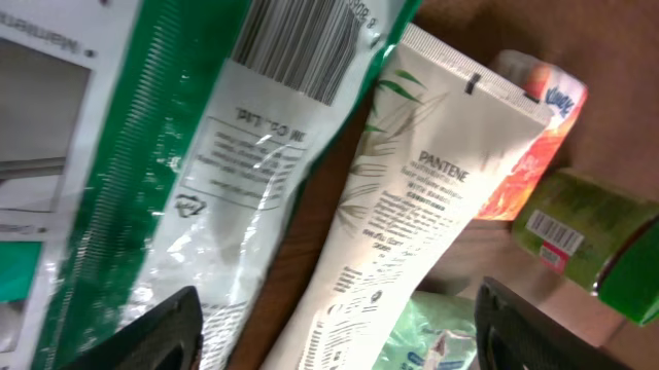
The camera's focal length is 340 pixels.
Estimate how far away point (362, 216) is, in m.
0.123
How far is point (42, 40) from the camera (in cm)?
6.7
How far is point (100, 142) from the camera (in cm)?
8.1
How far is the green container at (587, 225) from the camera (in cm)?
20.0
